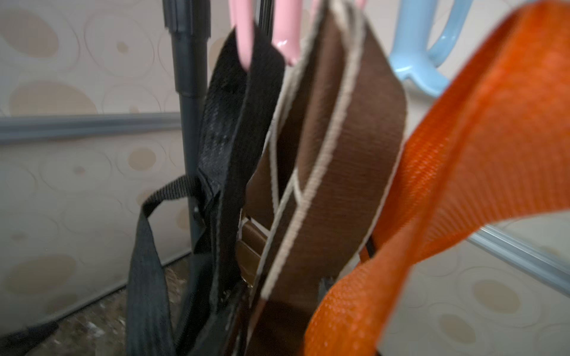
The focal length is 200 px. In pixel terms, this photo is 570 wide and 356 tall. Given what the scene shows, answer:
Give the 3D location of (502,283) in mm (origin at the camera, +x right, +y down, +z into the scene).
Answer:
(371, 169, 337)

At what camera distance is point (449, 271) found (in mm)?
389

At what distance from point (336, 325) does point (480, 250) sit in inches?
17.17

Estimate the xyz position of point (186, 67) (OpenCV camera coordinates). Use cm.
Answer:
(-7.7, -8.1, 15.8)

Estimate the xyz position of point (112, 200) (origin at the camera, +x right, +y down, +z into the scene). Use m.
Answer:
(-0.409, 0.053, 0.475)

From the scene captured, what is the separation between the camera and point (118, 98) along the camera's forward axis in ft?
1.310

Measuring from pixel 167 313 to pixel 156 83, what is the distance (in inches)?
19.15

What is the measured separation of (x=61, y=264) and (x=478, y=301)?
0.879 m

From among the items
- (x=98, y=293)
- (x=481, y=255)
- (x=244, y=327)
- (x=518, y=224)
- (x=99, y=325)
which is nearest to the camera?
(x=244, y=327)

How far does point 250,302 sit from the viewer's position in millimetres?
92

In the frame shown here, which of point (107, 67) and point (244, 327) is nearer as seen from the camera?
point (244, 327)

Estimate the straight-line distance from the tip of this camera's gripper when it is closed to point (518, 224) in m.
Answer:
0.417

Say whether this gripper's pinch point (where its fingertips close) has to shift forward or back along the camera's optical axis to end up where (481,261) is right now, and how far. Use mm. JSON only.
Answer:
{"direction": "forward", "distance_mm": 255}

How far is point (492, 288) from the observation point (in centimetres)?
34.8

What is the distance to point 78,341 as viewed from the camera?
0.443 meters

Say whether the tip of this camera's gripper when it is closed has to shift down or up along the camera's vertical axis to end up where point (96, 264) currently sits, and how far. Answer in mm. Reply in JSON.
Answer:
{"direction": "down", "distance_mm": 162}

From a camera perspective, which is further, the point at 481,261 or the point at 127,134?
the point at 127,134

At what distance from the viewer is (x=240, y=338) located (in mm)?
80

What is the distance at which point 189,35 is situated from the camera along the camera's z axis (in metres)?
0.148

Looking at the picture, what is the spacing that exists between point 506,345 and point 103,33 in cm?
88.3

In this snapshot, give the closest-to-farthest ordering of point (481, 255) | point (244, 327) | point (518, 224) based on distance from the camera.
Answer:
point (244, 327), point (518, 224), point (481, 255)

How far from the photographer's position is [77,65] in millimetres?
343

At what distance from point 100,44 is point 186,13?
13.80 inches

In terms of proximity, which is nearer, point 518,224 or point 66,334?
point 518,224

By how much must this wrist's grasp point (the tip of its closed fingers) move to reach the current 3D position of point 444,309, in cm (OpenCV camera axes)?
(33.3, 20.6, 31.7)

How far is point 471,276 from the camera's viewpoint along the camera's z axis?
366 mm

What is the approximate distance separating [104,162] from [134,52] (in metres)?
0.225
